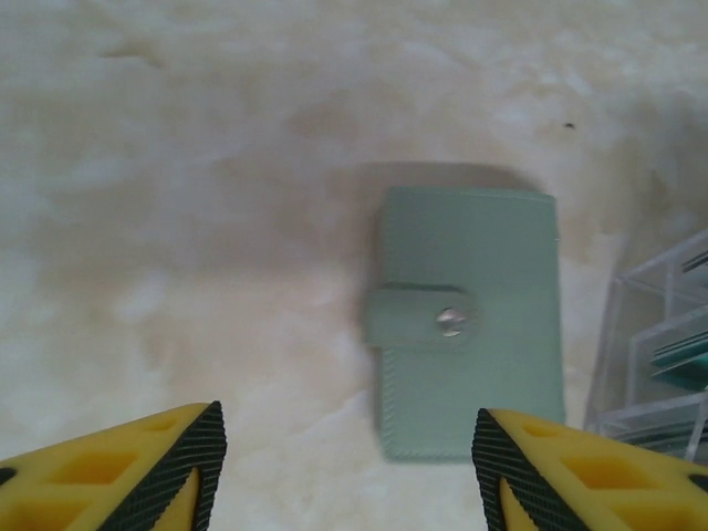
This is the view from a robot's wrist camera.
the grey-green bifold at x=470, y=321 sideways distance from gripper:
4.6 cm to the right
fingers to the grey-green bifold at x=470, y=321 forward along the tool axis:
7.1 cm
